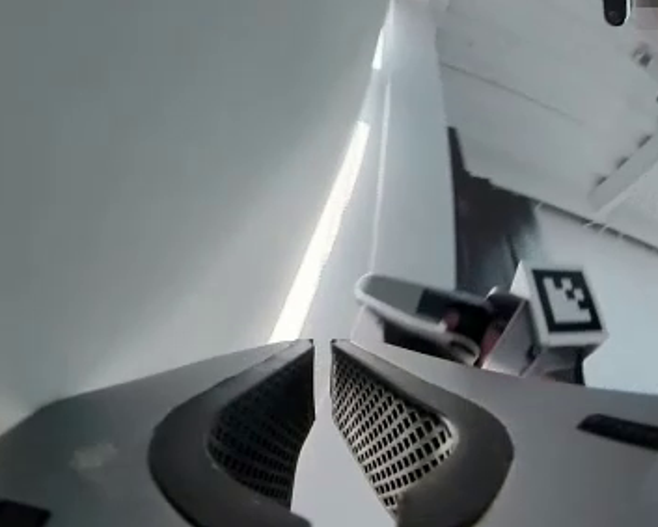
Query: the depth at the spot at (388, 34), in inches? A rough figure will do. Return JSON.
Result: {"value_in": 25}
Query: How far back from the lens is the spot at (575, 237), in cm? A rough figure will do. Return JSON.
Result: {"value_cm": 196}
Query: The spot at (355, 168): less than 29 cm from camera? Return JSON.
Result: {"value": false}
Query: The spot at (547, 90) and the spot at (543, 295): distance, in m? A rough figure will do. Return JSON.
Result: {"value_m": 1.92}
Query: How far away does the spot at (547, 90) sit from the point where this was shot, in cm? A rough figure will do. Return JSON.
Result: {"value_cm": 126}
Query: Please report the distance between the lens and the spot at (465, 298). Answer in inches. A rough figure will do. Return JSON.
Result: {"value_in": 8}
